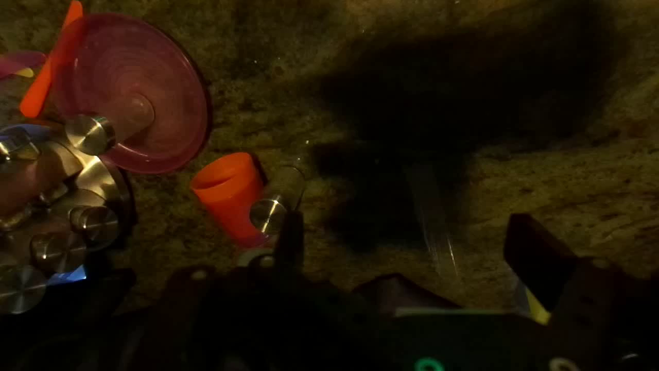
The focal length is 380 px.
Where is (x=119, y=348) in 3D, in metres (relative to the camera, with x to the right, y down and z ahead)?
(-0.317, 0.241, 0.564)

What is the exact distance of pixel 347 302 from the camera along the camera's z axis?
9.1cm

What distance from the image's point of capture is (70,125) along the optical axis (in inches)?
14.87

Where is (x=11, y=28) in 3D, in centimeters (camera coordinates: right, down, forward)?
(-37.7, -18.7, 44.4)

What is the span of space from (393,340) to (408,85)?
368 mm

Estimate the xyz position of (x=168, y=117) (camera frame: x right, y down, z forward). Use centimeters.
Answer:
(-19.8, -8.4, 45.7)

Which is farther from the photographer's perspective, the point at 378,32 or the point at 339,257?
the point at 339,257

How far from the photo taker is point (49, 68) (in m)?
0.453

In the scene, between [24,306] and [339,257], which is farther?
[339,257]

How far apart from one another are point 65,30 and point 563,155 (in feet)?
1.879

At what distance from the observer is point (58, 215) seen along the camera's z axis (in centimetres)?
45.4

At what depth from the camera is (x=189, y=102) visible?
1.455 ft

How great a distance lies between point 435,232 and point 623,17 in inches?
11.51

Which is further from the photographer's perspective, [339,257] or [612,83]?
[339,257]

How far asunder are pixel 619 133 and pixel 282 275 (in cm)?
43.9

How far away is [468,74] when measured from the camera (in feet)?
1.296

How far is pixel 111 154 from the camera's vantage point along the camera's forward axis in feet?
1.588

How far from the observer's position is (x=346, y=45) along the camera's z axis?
1.308 ft

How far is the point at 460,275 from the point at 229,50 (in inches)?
16.21

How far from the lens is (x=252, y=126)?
0.457 metres

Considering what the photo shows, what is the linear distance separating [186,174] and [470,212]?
369mm
